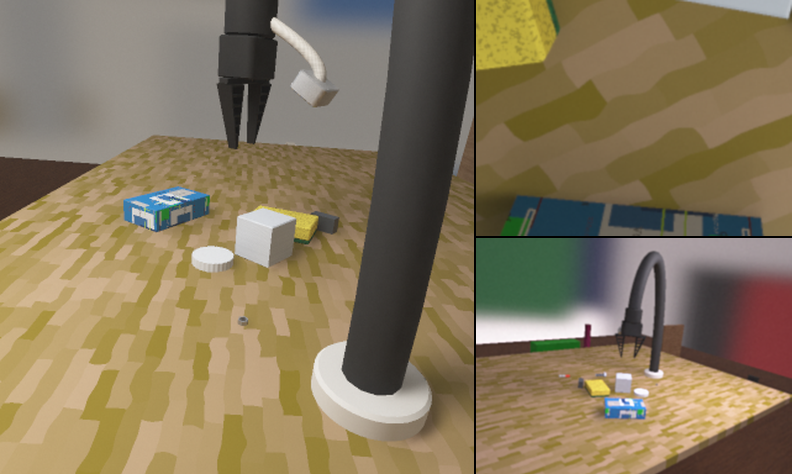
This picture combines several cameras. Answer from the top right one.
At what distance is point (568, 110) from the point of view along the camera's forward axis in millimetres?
262

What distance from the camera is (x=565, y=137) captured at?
27.2 centimetres

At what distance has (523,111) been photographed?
0.871 feet

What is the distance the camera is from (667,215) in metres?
0.286

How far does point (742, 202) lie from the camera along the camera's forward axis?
0.929 ft

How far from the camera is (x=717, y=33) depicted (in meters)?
0.231
